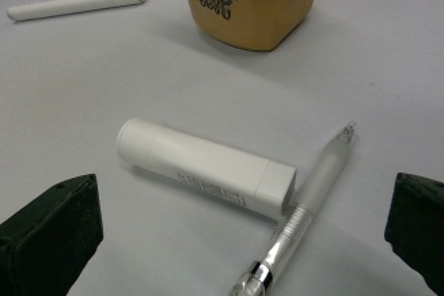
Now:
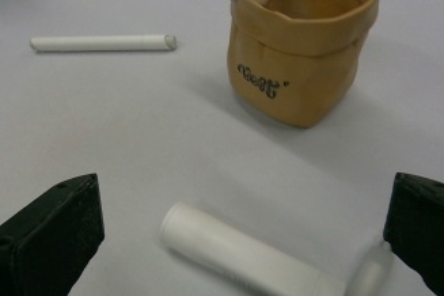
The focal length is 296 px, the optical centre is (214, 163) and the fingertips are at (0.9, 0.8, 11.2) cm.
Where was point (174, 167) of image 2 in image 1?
[140, 101]
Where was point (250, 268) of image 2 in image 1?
[201, 164]
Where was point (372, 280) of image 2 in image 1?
[328, 170]
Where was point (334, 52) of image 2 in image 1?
out of view
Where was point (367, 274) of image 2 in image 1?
[323, 165]
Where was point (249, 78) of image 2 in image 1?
[204, 2]
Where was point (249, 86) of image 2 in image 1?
[206, 12]
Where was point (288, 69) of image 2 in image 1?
out of view
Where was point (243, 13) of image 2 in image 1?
out of view
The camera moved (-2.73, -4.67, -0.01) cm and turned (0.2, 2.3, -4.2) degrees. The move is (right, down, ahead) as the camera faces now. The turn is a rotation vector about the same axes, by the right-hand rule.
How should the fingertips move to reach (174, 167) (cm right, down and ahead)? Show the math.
Match in image 1: (140, 101)
Lens distortion: small
Corrected for the turn = (140, 101) rotated by (-0.2, -2.3, 4.2) degrees = (132, 96)
Disparity in y = 96 - 167 = -71 px
Pixels from centre = 96 - 163 = -67 px
Depth = (focal length · move down - pixels from centre · move ahead) / disparity = (296 · (-4.67) - (-67) · (-0.01)) / (-71) = (-1382.32 - 0.67) / (-71) = -1382.99 / (-71) = 19.5 cm
Right of the camera = (x - centre x) · depth / focal length = (174 - 214) · 19.5 / 296 = -2.6 cm
Down from the camera = (y - centre y) · depth / focal length = (167 - 163) · 19.5 / 296 = 0.3 cm
From the fingertips = (right, down, depth) - fingertips = (-2.6, 0.3, 19.5) - (0.9, 0.8, 11.2) = (-3.5, -0.5, 8.3) cm
Between the fingers? no
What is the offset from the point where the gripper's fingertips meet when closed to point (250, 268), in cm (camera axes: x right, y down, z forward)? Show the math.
Match in image 1: (201, 164)
Lens distortion: small
Corrected for the turn = (201, 164) rotated by (-0.2, -2.3, 4.2) degrees = (189, 164)
Disparity in y = 164 - 268 = -104 px
Pixels from centre = 164 - 163 = 1 px
Depth = (focal length · move down - pixels from centre · move ahead) / disparity = (296 · (-4.67) - 1 · (-0.01)) / (-104) = (-1382.32 - (-0.01)) / (-104) = -1382.31 / (-104) = 13.3 cm
Right of the camera = (x - centre x) · depth / focal length = (250 - 214) · 13.3 / 296 = 1.6 cm
Down from the camera = (y - centre y) · depth / focal length = (268 - 163) · 13.3 / 296 = 4.7 cm
From the fingertips = (right, down, depth) - fingertips = (1.6, 4.7, 13.3) - (0.9, 0.8, 11.2) = (0.7, 3.9, 2.1) cm
Between the fingers? no
